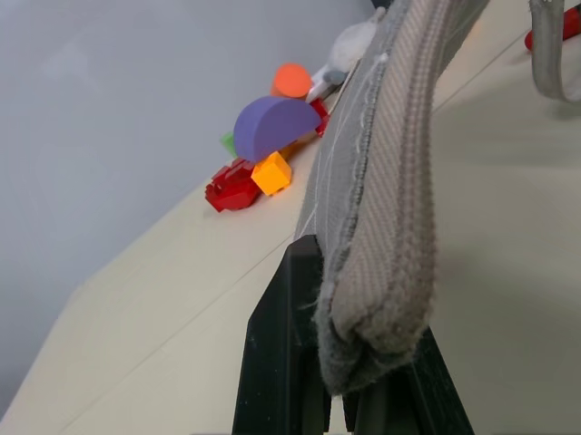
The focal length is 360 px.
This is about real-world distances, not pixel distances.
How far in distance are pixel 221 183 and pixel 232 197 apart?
70mm

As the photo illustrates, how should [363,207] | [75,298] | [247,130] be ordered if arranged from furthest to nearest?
[75,298] → [247,130] → [363,207]

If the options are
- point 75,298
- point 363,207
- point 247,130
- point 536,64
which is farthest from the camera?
point 75,298

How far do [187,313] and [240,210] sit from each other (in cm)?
14.8

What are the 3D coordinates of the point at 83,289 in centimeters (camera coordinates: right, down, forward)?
(-34.7, 11.9, 59.9)

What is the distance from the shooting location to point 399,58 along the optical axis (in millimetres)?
62

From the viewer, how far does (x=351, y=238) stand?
60mm

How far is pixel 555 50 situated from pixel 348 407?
18.0 cm

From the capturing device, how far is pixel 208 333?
10.72 inches

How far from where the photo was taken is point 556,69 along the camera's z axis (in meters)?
0.173

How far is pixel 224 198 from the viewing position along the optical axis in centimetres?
42.9

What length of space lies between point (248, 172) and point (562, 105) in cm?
30.9

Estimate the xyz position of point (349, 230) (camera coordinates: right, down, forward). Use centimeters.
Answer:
(1.0, 0.2, 6.1)

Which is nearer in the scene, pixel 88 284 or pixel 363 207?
pixel 363 207

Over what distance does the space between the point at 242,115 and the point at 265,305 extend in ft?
1.186

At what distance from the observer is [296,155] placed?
0.442 m

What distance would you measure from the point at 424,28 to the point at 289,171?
0.338 m

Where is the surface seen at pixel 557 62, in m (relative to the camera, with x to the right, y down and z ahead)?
(0.127, -0.074, 0.168)

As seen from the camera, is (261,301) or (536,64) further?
(536,64)

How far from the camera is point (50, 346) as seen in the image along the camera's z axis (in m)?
0.498

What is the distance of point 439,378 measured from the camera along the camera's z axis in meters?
0.061

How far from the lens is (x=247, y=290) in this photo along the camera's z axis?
28.4 cm

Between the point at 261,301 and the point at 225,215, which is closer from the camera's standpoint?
the point at 261,301
